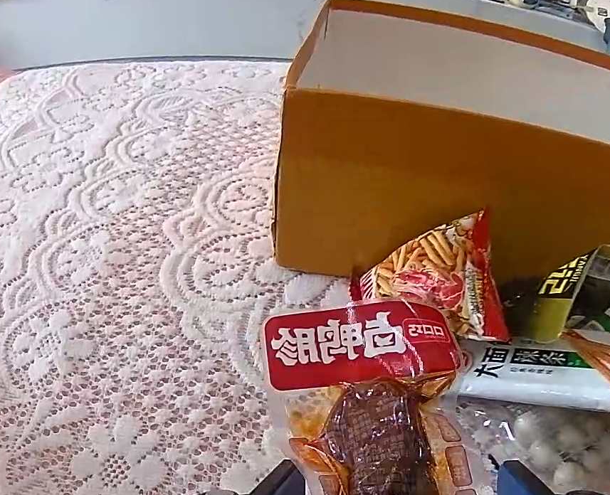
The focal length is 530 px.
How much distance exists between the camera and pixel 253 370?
0.866ft

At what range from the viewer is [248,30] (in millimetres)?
1668

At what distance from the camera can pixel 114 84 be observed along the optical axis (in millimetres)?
540

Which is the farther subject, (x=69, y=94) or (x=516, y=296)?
(x=69, y=94)

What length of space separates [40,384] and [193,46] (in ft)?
5.461

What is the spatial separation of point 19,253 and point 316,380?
261 millimetres

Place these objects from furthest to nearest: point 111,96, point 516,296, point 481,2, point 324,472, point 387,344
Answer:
point 481,2, point 111,96, point 516,296, point 387,344, point 324,472

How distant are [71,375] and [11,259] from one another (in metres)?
0.120

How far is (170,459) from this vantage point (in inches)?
8.80

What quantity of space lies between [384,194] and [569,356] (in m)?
0.125

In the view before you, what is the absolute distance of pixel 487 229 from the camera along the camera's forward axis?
26.0 cm

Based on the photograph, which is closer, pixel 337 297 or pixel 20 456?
pixel 20 456

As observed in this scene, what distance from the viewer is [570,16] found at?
1.539 metres

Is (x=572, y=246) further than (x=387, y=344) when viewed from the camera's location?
Yes

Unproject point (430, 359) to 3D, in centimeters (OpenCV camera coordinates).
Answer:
(4.1, 3.7, 17.0)

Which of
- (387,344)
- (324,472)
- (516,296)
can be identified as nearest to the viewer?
(324,472)

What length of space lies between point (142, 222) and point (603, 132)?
0.407 meters

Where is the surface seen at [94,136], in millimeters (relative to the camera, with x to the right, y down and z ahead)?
(-192, -105, 448)

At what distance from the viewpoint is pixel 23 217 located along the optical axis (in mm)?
358

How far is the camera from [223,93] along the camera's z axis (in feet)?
1.684

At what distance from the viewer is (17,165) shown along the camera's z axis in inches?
16.35

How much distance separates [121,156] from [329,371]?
1.056ft

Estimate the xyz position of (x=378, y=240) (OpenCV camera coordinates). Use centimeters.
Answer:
(4.1, -0.4, 29.6)
